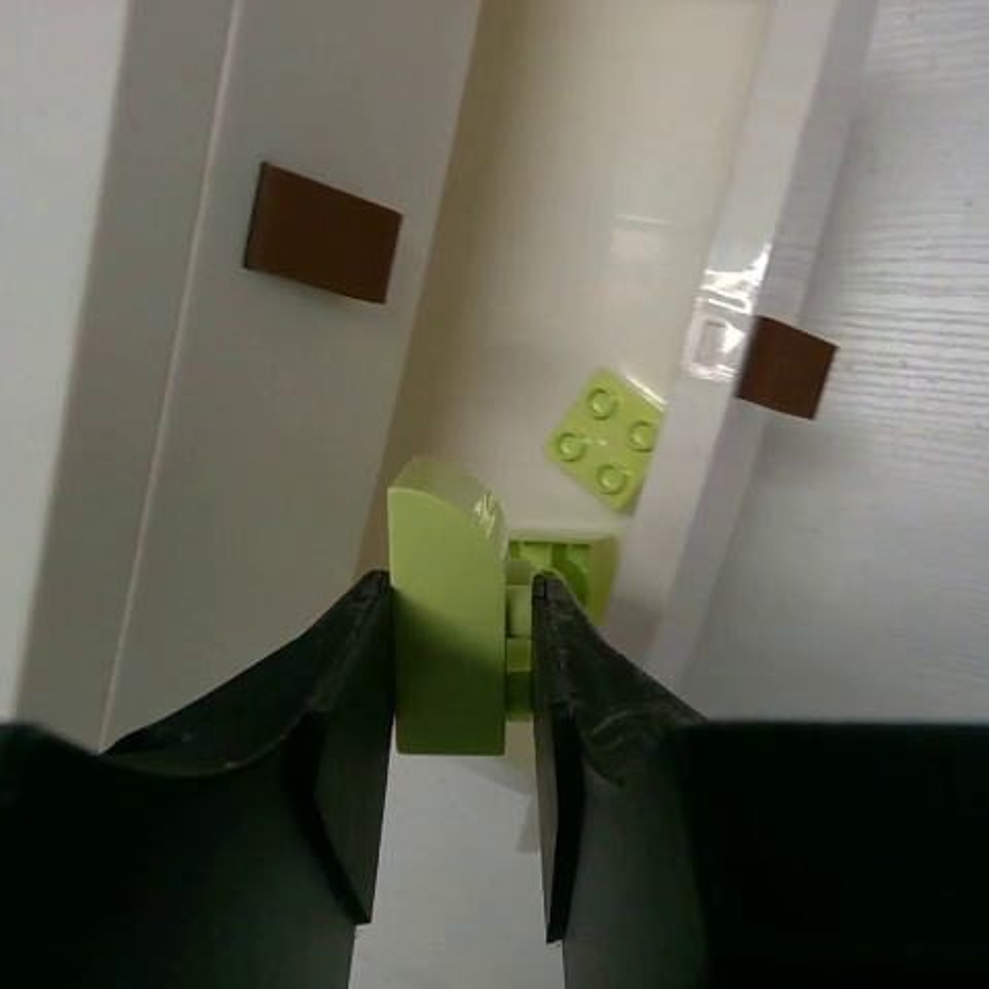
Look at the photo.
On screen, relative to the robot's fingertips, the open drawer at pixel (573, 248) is higher.
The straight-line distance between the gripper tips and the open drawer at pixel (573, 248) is 15.2cm.
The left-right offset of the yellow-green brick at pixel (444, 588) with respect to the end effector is 0.3cm to the left.
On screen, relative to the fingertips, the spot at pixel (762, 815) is lower.
